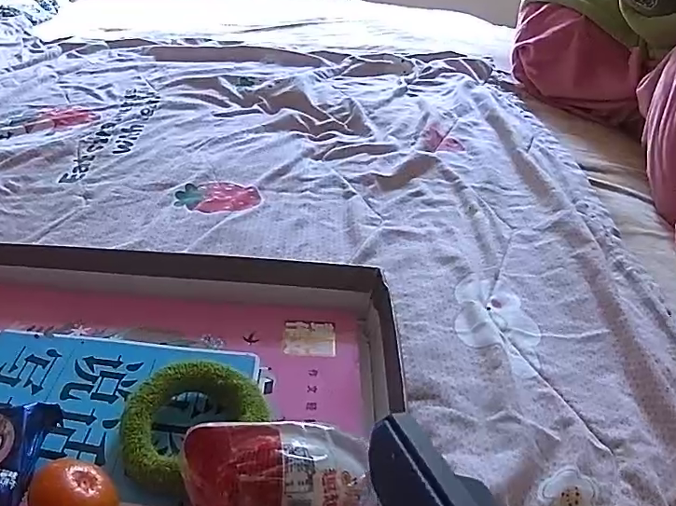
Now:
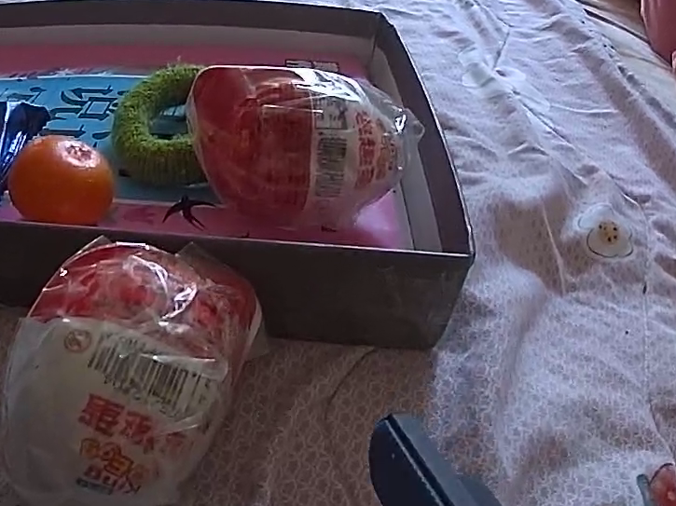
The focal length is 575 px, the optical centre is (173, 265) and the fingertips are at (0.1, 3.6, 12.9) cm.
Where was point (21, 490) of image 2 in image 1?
out of view
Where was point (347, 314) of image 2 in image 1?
out of view
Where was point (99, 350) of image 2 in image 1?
out of view
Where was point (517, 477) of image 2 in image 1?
out of view
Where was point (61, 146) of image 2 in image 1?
[71, 475]
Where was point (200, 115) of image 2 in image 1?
[191, 466]
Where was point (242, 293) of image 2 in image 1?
out of view
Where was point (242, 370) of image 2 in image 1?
out of view
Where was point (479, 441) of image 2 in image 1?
out of view
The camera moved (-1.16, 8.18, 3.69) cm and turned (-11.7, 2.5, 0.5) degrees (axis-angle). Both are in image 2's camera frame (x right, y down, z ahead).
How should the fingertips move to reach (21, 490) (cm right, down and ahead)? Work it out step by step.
Same point in image 1: out of view, so can't triangulate
Depth by eye ≈ 12.1 cm
Right of the camera ≈ -3.5 cm
Down from the camera ≈ 5.1 cm
Offset = (right, down, depth) − fingertips = (-3.5, 5.1, 12.1) − (0.1, 3.6, 12.9) = (-3.6, 1.5, -0.8) cm
Between the fingers? maybe
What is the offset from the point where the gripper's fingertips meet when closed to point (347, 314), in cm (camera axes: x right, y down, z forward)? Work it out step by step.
Same point in image 1: out of view, so can't triangulate
Depth by eye ≈ 16.5 cm
Right of the camera ≈ 5.2 cm
Down from the camera ≈ 1.4 cm
Offset = (right, down, depth) − fingertips = (5.2, 1.4, 16.5) − (0.1, 3.6, 12.9) = (5.1, -2.2, 3.6) cm
Between the fingers? no
